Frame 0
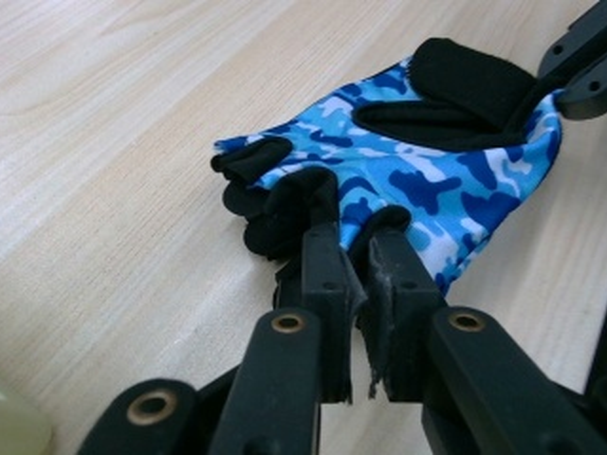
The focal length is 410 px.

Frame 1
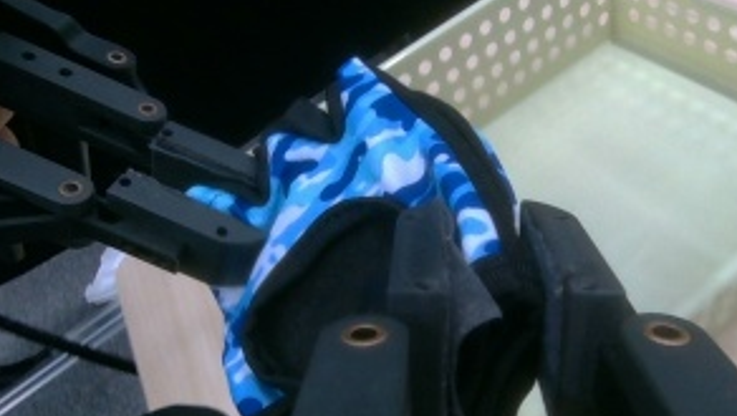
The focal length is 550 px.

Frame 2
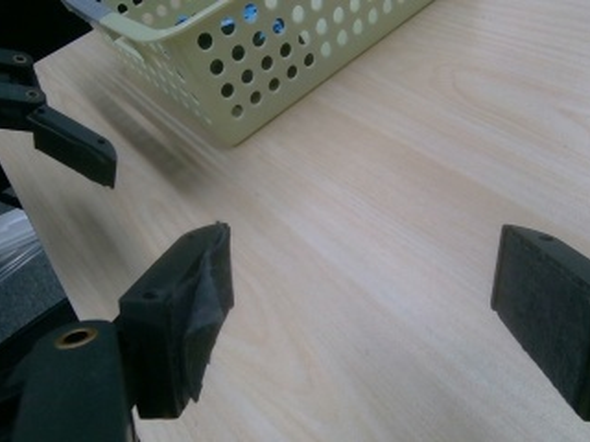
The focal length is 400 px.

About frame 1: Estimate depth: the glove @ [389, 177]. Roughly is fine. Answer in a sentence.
It's about 11 cm away.
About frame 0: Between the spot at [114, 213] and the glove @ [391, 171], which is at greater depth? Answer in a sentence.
The spot at [114, 213] is the farther one.
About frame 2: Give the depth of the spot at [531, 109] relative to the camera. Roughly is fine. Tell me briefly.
21 cm, roughly.
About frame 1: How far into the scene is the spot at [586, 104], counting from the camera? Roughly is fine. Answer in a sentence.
Its depth is about 34 cm.
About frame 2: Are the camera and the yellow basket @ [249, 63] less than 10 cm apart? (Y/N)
N
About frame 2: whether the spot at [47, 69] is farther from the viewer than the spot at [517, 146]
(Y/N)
Y
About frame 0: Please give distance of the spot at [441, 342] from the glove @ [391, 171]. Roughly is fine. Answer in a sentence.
They're about 8 cm apart.
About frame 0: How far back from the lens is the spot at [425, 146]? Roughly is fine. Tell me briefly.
Somewhere near 13 cm.
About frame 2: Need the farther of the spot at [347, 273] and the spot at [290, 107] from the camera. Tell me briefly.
the spot at [290, 107]
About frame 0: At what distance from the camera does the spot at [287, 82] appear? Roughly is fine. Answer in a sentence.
The spot at [287, 82] sits about 20 cm away.
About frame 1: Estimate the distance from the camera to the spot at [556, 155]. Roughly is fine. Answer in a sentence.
Its depth is about 33 cm.
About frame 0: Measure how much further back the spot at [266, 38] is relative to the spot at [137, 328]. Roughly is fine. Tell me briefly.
Just about 8 cm.
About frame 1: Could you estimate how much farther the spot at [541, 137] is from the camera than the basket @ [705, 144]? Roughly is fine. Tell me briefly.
5 cm behind.
